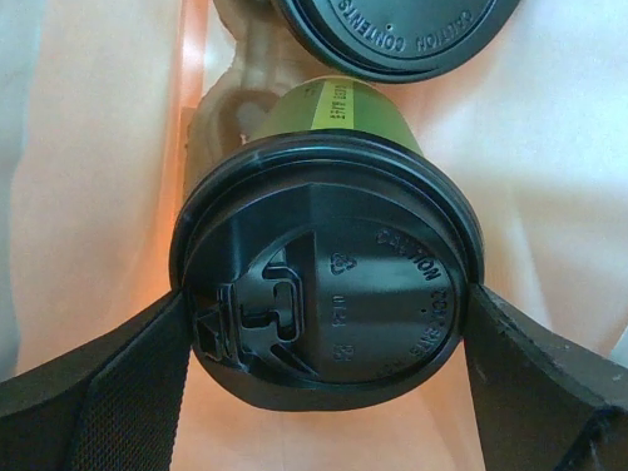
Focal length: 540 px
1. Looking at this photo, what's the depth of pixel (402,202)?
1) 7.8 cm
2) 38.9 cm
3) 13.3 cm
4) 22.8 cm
3)
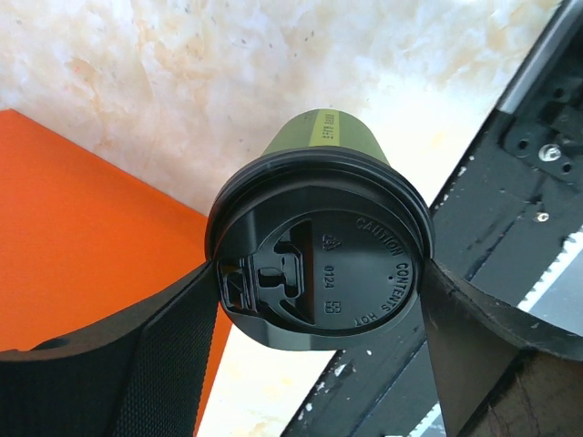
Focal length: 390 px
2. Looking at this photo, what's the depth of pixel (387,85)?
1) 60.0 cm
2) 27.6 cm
2)
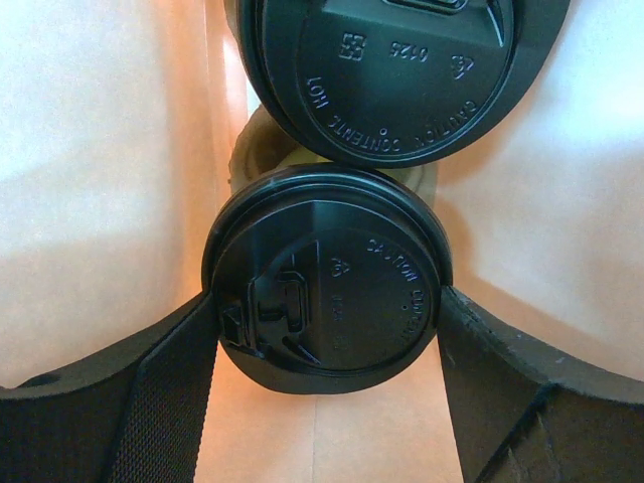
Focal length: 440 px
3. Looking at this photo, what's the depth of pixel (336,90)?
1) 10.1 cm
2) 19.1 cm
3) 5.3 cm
1)
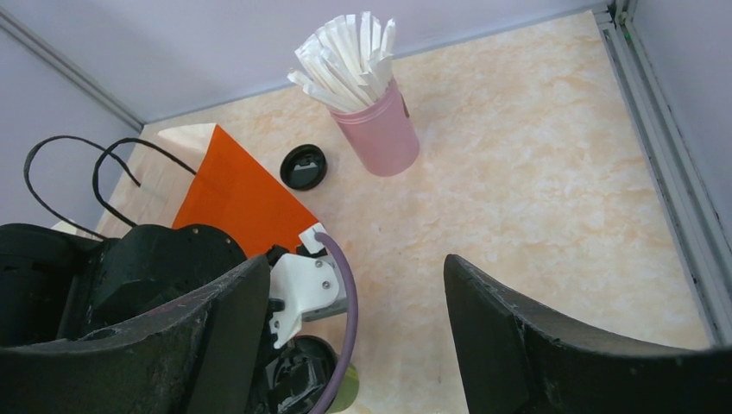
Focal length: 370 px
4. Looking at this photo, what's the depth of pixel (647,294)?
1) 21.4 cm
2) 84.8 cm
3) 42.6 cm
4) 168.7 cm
3)
